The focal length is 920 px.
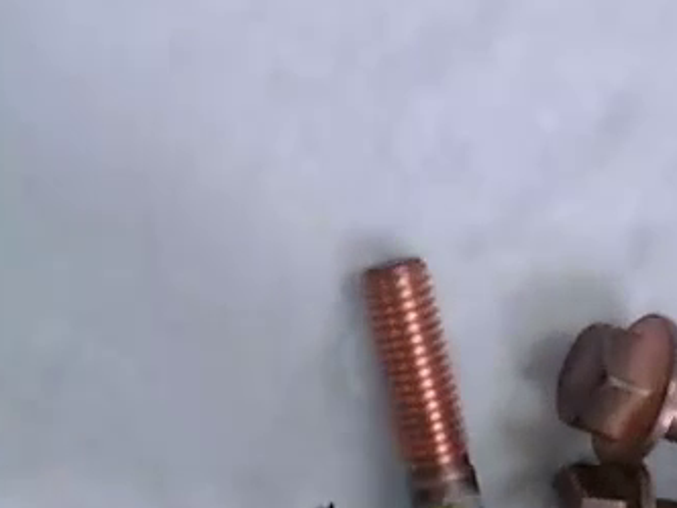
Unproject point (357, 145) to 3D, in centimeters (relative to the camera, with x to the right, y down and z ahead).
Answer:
(0.3, -1.5, 13.2)

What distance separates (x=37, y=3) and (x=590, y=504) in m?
0.104

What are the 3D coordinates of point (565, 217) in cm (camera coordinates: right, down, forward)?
(3.3, -0.5, 13.2)

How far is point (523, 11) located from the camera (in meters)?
0.128

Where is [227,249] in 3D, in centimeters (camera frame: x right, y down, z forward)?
(-1.6, -0.1, 13.6)

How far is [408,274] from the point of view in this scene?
131mm

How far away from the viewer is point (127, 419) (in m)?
0.142

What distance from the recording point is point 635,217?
132mm

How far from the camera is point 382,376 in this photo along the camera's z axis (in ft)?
0.455

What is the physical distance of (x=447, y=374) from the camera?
0.134 metres

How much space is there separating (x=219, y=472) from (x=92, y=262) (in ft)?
0.122

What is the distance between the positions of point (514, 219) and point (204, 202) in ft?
0.147

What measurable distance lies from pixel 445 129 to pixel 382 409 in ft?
0.141

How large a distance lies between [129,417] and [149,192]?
3.5 cm

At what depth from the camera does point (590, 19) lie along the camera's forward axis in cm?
12.8

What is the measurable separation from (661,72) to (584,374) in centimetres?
4.4

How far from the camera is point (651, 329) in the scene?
128 mm

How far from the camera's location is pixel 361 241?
13.5 centimetres
